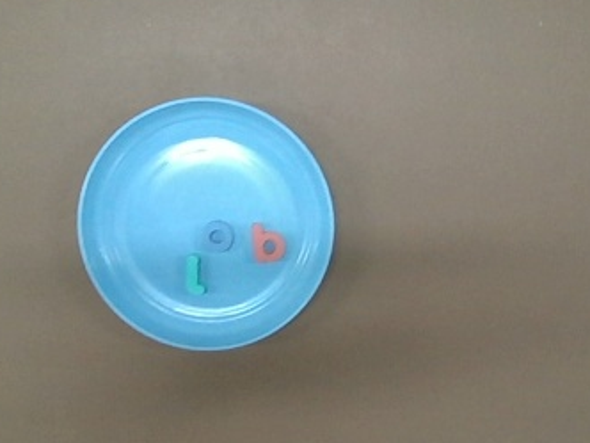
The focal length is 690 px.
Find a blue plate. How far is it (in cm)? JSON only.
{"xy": [205, 212], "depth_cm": 55.3}
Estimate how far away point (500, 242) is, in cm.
56.7
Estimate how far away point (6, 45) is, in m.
0.54
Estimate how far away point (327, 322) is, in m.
0.57
